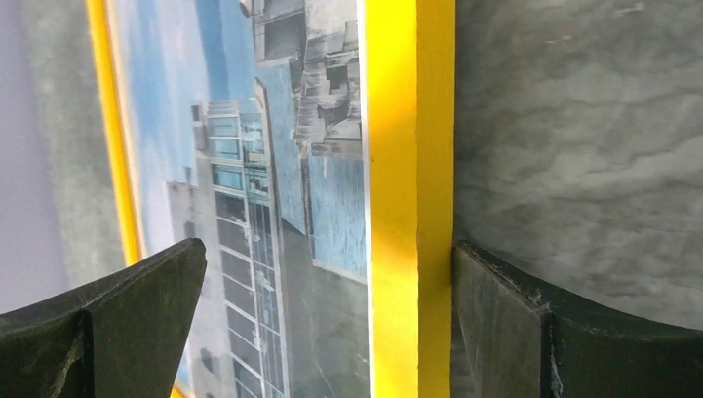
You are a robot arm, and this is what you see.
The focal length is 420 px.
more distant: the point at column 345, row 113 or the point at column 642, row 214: the point at column 345, row 113
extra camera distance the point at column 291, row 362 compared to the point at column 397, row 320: 0.087 metres
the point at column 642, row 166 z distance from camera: 0.116 metres
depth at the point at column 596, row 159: 0.124 metres
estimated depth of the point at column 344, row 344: 0.202 metres
